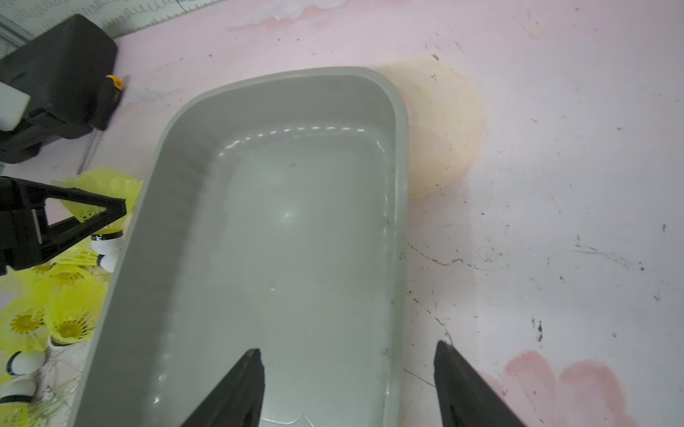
Determine whether the spot at 197,282 or the black hard case at 59,67 is closer to the camera. I'd say the spot at 197,282.
How far is the spot at 522,233 beyond the spot at 261,379 as seen from the camera? Around 100 mm deeper.
I wonder if the spot at 115,62 is further away from the camera than the spot at 640,197. Yes or no? yes
What distance is the spot at 555,194 from the camera at? I'd estimate 197 mm.
What's the range from the camera to the spot at 510,235? It's 199 mm away.
dist the spot at 510,235 to the black hard case at 59,67? 637 mm or so.
